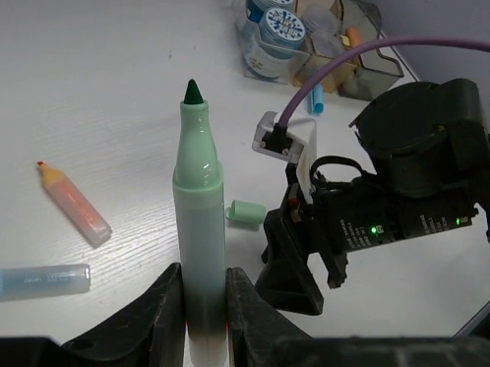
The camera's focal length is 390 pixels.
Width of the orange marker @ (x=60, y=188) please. approximately 24 mm
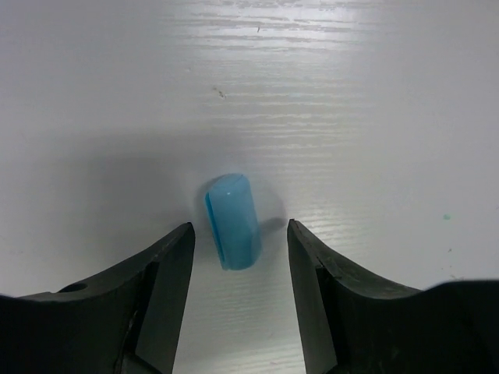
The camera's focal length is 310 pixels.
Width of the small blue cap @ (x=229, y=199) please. approximately 22 mm
